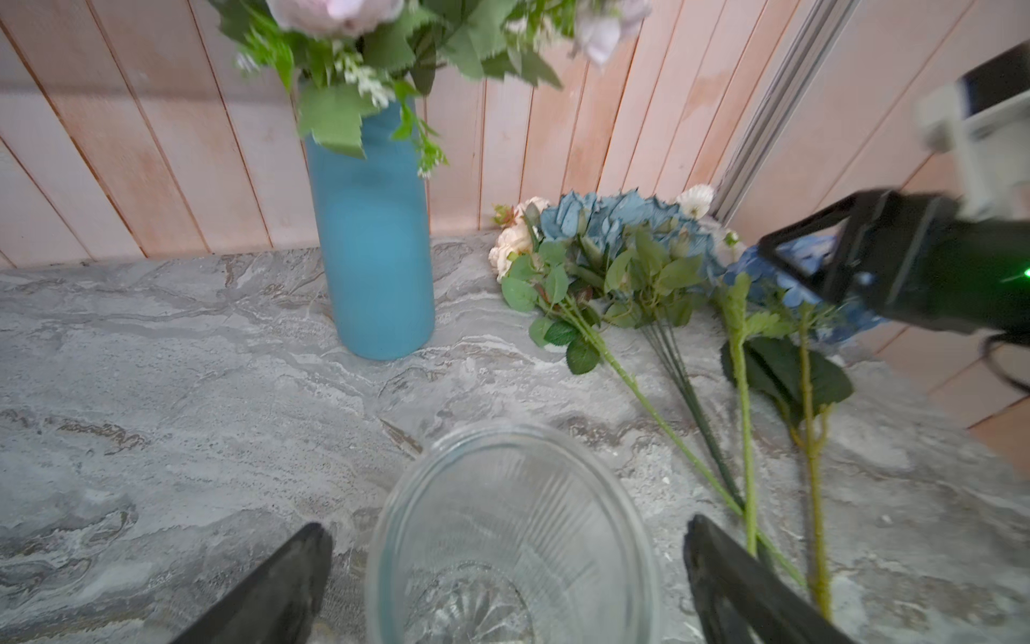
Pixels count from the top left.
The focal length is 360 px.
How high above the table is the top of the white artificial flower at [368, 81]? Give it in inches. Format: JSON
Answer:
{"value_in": 9.8}
